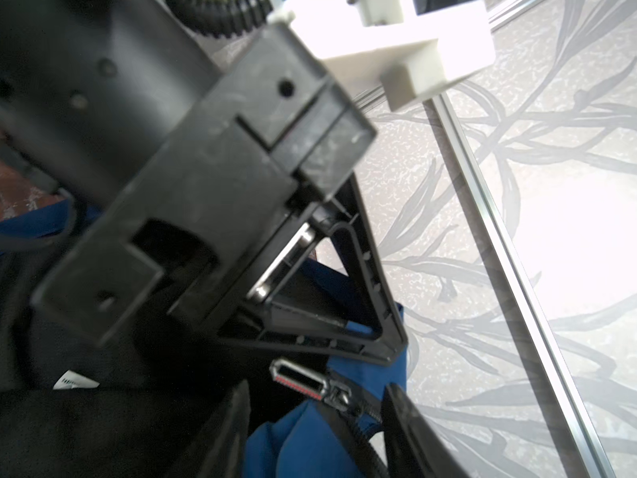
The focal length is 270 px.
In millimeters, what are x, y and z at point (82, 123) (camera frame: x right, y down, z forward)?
(-54, -25, 61)

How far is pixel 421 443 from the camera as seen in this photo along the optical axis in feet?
0.215

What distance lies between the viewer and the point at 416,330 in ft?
1.902

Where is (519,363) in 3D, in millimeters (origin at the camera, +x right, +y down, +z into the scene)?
(356, 207, 483)

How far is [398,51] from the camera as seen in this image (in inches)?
3.41

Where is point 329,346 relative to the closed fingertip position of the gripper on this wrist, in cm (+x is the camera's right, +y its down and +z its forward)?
(0.7, -1.3, 0.9)

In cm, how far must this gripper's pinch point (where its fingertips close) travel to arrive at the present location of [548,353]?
52.5

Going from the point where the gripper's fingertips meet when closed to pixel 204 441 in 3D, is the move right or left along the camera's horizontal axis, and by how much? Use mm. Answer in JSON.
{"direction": "left", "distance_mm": 25}

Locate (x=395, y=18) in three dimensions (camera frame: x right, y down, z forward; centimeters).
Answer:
(2.4, -6.4, 8.4)

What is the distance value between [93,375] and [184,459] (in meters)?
0.238

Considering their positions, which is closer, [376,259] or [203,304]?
[203,304]

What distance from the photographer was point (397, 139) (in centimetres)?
68.7

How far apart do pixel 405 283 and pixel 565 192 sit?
1.070ft

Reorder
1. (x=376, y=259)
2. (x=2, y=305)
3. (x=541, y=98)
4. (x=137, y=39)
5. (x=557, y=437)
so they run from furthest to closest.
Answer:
(x=541, y=98), (x=557, y=437), (x=2, y=305), (x=376, y=259), (x=137, y=39)

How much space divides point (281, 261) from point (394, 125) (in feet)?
2.304

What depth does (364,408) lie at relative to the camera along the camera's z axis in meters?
0.112

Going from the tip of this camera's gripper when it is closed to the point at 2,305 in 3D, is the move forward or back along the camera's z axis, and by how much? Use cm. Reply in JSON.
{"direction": "forward", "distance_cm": 10.9}

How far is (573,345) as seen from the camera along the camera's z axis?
0.453 m

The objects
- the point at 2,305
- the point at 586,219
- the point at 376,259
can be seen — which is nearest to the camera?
the point at 376,259

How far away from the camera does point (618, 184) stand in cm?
46.5

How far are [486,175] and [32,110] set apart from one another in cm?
66.3

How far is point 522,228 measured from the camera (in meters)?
0.520

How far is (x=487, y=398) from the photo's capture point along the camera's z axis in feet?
1.625

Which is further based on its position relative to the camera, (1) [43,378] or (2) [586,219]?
(2) [586,219]

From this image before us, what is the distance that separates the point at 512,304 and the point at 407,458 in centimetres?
55.1

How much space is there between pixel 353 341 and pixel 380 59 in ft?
0.311

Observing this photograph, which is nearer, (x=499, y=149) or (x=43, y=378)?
(x=43, y=378)
